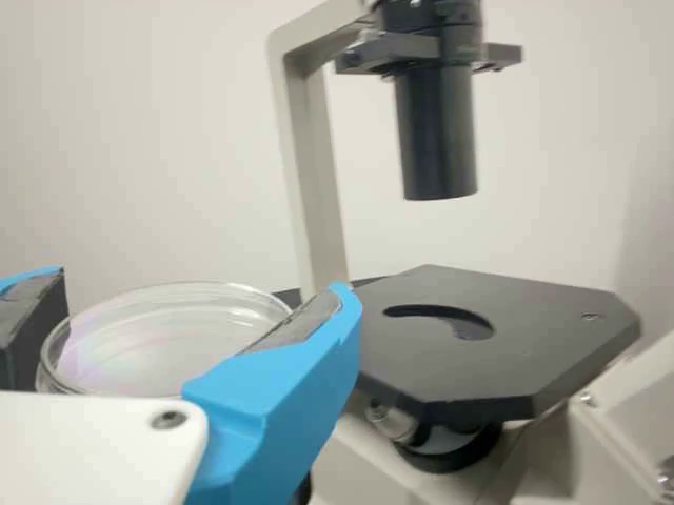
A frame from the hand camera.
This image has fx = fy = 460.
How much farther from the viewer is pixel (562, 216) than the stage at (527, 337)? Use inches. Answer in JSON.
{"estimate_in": 7.5}
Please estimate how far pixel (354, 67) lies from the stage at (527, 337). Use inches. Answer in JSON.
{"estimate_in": 6.7}
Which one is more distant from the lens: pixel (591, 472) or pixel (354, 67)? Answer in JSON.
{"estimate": "pixel (354, 67)"}
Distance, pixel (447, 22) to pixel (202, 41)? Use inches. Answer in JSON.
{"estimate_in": 26.7}
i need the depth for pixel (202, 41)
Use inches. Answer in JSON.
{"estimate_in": 31.6}
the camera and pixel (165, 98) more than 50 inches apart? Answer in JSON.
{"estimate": false}
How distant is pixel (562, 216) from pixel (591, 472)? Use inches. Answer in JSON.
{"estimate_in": 11.8}
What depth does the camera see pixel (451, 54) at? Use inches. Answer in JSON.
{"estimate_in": 9.4}
